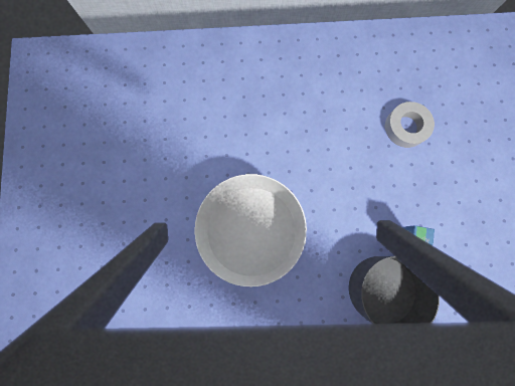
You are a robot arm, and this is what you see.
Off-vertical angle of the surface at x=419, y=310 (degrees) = 2
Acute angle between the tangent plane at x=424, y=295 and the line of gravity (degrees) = 2
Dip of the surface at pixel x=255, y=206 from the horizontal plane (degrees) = 0
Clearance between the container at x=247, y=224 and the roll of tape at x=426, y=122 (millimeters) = 174
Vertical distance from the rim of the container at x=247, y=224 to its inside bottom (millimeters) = 58
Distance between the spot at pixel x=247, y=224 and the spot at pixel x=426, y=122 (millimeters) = 287
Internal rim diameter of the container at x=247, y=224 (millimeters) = 130
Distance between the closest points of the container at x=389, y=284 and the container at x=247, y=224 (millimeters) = 79
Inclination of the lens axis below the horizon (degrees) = 81
